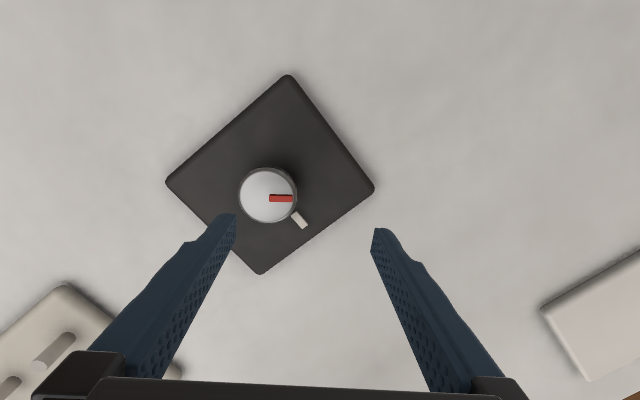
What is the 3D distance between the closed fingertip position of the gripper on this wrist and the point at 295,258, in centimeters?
15.4

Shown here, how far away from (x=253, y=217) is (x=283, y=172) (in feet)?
0.160

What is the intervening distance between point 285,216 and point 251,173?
0.156 feet

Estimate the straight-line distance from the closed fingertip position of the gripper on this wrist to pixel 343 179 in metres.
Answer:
0.116

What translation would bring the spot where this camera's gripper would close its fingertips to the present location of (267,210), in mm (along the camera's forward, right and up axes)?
(78, -38, 11)

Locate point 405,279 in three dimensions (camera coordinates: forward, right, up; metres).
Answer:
(0.117, 0.036, -0.033)

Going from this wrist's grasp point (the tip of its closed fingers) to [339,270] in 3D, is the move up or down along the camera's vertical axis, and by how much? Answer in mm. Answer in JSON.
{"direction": "down", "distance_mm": 61}

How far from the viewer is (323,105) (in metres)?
0.262

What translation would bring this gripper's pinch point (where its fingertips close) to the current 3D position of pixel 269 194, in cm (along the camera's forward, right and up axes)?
(7.3, -3.5, 2.5)

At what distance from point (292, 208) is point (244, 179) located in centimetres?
4.8

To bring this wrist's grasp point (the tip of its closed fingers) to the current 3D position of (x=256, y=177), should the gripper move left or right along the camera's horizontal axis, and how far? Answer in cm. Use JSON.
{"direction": "left", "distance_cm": 4.5}

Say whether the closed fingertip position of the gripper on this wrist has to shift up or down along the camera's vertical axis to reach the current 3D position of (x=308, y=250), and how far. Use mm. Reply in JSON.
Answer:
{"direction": "down", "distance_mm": 36}

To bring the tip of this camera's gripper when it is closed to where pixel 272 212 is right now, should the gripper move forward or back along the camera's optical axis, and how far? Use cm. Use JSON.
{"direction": "forward", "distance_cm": 7.9}

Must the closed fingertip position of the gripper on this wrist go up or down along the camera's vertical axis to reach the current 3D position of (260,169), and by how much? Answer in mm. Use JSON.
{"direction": "up", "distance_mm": 46}

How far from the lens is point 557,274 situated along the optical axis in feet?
1.099

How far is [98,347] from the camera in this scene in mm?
69

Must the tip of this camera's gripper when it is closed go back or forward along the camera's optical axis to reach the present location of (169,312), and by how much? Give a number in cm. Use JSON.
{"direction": "back", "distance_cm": 8.3}

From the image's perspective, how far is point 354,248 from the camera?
0.312 m

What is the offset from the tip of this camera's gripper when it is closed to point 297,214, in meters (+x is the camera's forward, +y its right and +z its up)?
(0.109, -0.014, 0.006)

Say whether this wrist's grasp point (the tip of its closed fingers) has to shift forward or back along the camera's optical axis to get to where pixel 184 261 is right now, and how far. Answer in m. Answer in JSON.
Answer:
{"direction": "back", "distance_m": 0.059}
